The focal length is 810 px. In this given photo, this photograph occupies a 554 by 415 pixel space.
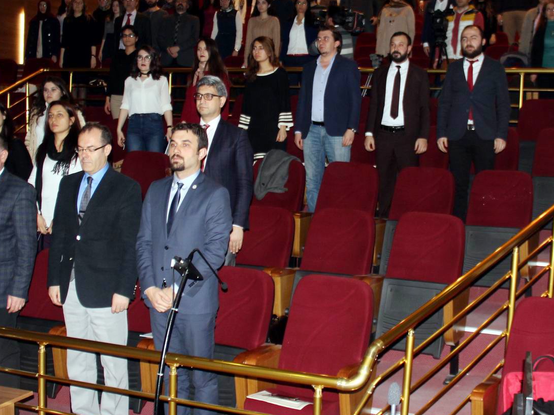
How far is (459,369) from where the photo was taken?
4.16m

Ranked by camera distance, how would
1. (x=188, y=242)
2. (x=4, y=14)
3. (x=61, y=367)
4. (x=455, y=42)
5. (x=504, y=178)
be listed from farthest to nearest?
(x=4, y=14) → (x=455, y=42) → (x=504, y=178) → (x=61, y=367) → (x=188, y=242)

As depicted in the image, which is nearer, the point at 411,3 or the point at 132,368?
the point at 132,368

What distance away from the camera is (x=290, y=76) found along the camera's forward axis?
8527mm

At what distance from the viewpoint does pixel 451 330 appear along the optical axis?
4.16m

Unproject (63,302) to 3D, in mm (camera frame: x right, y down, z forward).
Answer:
(-1021, 453, 3936)

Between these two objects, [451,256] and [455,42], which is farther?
[455,42]

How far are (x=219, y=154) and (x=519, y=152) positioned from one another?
10.2ft

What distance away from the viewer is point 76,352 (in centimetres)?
390

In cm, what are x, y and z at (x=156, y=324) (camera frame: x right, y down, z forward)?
(-54, 52, 366)

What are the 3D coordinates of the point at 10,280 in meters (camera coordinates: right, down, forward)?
(-1.31, 0.36, 4.07)

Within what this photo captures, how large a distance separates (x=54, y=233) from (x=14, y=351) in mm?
754

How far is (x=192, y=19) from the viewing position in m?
8.45

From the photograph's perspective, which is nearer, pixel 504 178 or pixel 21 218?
pixel 21 218

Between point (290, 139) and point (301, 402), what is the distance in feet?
13.3

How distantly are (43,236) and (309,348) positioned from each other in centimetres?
236

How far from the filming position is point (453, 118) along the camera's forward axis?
546cm

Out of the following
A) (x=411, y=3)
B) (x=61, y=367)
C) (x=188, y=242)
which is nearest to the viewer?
(x=188, y=242)

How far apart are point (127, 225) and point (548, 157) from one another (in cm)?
347

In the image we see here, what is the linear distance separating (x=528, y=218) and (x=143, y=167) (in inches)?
114

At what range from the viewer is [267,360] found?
145 inches

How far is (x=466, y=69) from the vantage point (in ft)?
18.0

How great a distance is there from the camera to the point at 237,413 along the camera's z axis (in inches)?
111
